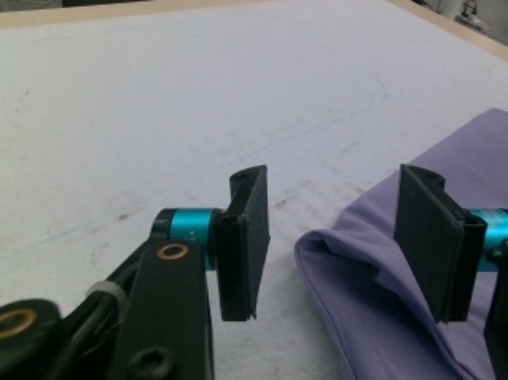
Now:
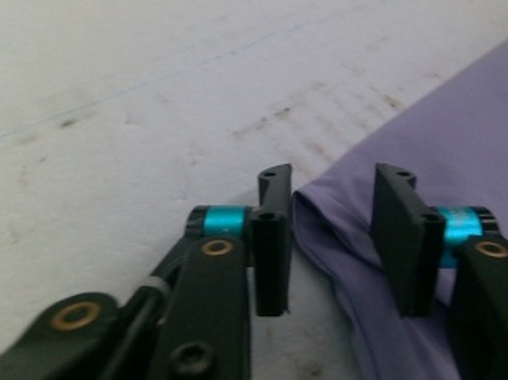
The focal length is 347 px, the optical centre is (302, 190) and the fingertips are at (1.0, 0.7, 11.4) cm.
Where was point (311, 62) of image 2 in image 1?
[300, 164]
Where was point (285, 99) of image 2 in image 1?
[282, 193]
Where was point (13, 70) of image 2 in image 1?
[83, 178]
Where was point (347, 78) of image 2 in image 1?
[328, 176]
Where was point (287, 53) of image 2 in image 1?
[282, 158]
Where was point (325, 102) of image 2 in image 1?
[312, 195]
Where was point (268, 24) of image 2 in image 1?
[267, 136]
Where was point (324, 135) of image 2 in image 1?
[311, 220]
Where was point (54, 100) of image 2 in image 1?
[113, 200]
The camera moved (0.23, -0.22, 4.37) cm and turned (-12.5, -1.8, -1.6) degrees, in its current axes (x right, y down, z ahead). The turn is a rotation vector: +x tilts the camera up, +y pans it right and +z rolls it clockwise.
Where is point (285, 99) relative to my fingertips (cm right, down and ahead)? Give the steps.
Match in image 1: (282, 193)
Lens distortion: small
Corrected for the turn = (282, 193) rotated by (12.5, 1.8, 1.6) degrees = (294, 116)
Parallax in y = 116 - 99 = 17 px
Pixels from centre = 116 - 190 = -74 px
Depth = (focal length * move down - pixels from centre * move ahead) / parallax = (347 * (-0.22) - (-74) * 4.37) / 17 = (-76.34 - (-323.38)) / 17 = 247.04 / 17 = 14.5 cm
Right of the camera = (x - centre x) * depth / focal length = (285 - 302) * 14.5 / 347 = -0.7 cm
Down from the camera = (y - centre y) * depth / focal length = (99 - 190) * 14.5 / 347 = -3.8 cm
Offset = (right, down, depth) - fingertips = (-0.7, -3.8, 14.5) - (1.0, 0.7, 11.4) = (-1.7, -4.5, 3.1) cm
Between the fingers? no
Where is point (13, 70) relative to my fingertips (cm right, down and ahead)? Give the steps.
Match in image 1: (83, 178)
Lens distortion: small
Corrected for the turn = (83, 178) rotated by (12.5, 1.8, 1.6) degrees = (92, 95)
Parallax in x = 92 - 13 = 79 px
Pixels from centre = 92 - 302 = -210 px
Depth = (focal length * move right - pixels from centre * move ahead) / parallax = (347 * 0.23 - (-210) * 4.37) / 79 = (79.81 - (-917.7)) / 79 = 997.51 / 79 = 12.6 cm
Right of the camera = (x - centre x) * depth / focal length = (13 - 302) * 12.6 / 347 = -10.5 cm
Down from the camera = (y - centre y) * depth / focal length = (70 - 190) * 12.6 / 347 = -4.4 cm
Offset = (right, down, depth) - fingertips = (-10.5, -4.4, 12.6) - (1.0, 0.7, 11.4) = (-11.5, -5.1, 1.2) cm
Between the fingers? no
